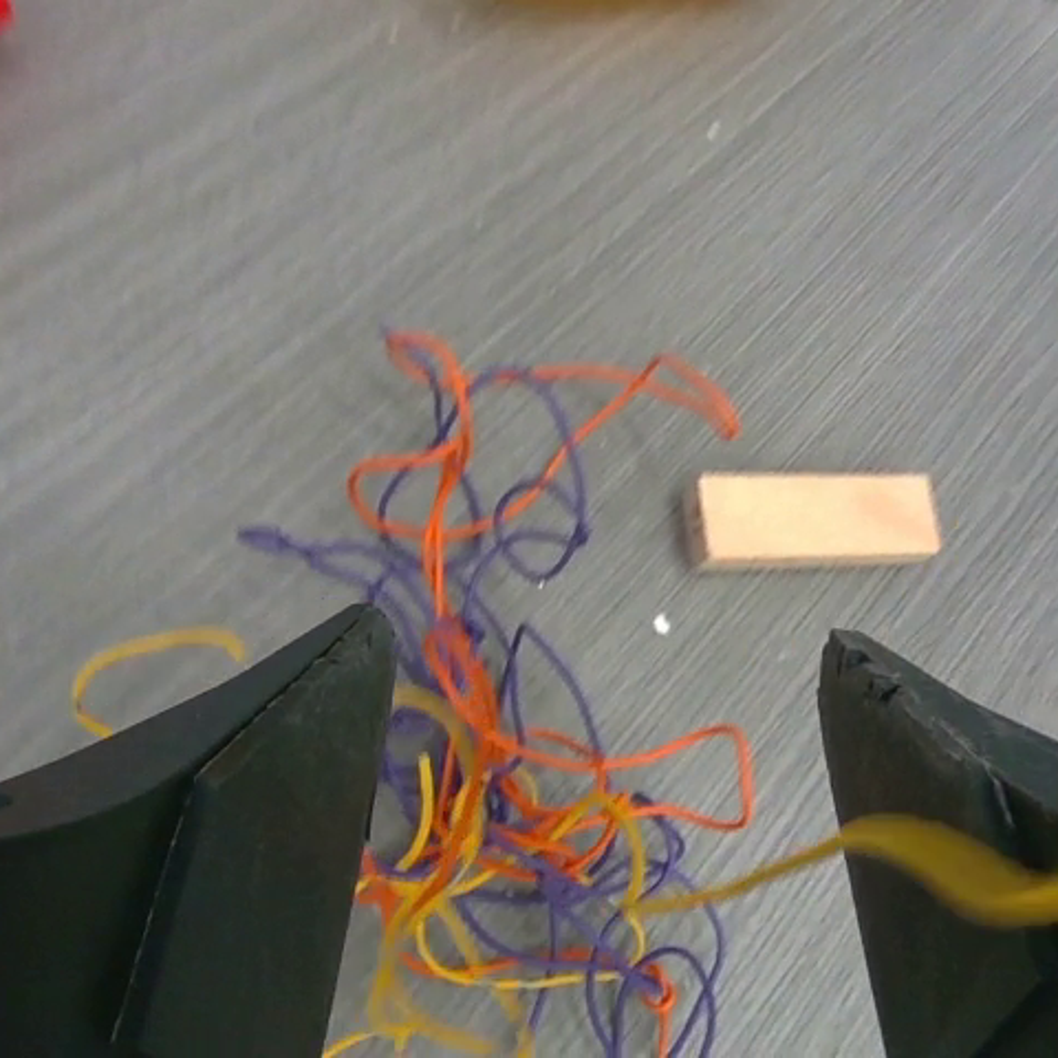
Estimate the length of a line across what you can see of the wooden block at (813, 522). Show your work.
Physical size ≈ 2.7 cm
Edges: (813, 474), (813, 565)
Size in pixels = 565 - 474 = 91 px
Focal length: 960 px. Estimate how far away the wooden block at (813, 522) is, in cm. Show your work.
Depth = focal length × physical size / size in pixels = 960 × 2.7 / 91 = 28.5 cm
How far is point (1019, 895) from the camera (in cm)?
7.6
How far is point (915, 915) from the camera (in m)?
0.103
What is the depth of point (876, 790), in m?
0.118
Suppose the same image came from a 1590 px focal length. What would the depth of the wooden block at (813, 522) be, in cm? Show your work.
Depth = focal length × physical size / size in pixels = 1590 × 2.7 / 91 = 47.2 cm
